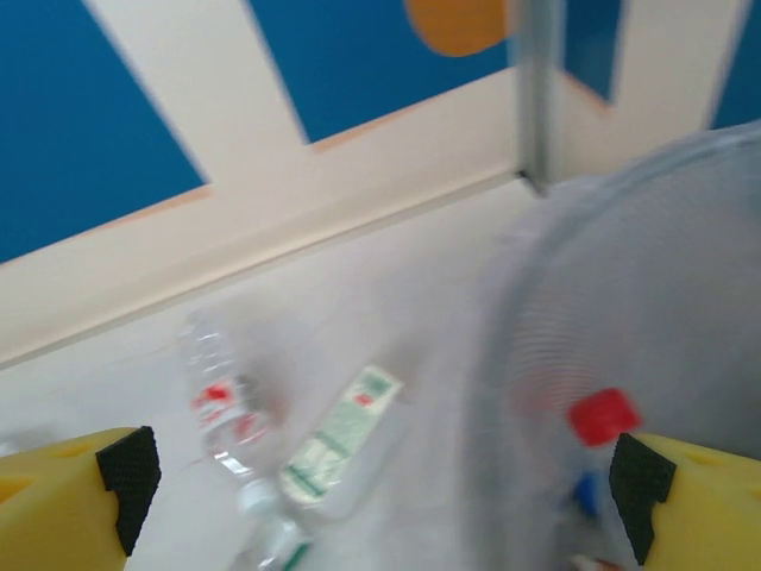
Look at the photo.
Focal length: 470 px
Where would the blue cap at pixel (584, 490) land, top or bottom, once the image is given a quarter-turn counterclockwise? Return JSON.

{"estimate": "top"}

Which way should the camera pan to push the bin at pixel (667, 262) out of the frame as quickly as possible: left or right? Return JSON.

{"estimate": "left"}

